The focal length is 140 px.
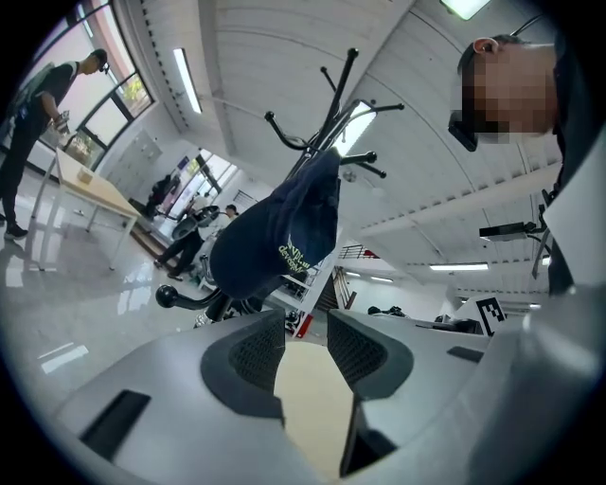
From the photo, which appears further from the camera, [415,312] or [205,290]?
[415,312]

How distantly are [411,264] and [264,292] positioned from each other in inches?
167.32

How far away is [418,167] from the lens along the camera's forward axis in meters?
1.412

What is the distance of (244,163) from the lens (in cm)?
310.8

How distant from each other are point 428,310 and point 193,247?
6.162 meters

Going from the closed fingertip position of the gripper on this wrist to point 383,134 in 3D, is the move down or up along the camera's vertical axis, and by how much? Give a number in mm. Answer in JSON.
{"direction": "up", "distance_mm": 1272}

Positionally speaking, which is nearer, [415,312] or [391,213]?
[391,213]

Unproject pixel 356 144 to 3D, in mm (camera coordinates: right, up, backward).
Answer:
(671, 1264, -1632)

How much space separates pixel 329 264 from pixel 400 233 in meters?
1.754

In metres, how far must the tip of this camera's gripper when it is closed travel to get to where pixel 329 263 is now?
3.181

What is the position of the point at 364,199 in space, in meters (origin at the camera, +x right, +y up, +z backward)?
(1.114, 0.775, -2.569)

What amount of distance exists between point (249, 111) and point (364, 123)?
189.6 cm

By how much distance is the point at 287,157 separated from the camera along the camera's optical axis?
248.0 cm

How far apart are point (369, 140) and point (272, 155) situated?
1915 mm

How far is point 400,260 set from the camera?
3873 millimetres

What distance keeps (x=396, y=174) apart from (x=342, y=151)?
899 mm

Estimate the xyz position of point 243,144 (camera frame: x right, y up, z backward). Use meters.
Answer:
(-1.329, 2.056, -2.608)

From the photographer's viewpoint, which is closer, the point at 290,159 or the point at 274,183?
the point at 290,159

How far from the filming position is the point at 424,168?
136.4 centimetres

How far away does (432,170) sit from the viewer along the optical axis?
1.315m

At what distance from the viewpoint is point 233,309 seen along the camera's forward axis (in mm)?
1675

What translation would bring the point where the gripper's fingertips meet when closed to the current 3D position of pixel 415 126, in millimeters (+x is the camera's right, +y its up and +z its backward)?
(1119, 1224, -911)

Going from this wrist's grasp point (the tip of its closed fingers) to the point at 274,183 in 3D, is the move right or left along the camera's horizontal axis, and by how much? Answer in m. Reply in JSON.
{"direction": "left", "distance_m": 0.760}

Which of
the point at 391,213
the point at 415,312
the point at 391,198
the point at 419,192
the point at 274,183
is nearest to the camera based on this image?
the point at 419,192

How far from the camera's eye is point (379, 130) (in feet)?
4.254

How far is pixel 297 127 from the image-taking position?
5.794ft

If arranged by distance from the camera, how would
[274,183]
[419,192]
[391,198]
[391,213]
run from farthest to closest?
[274,183]
[391,213]
[391,198]
[419,192]
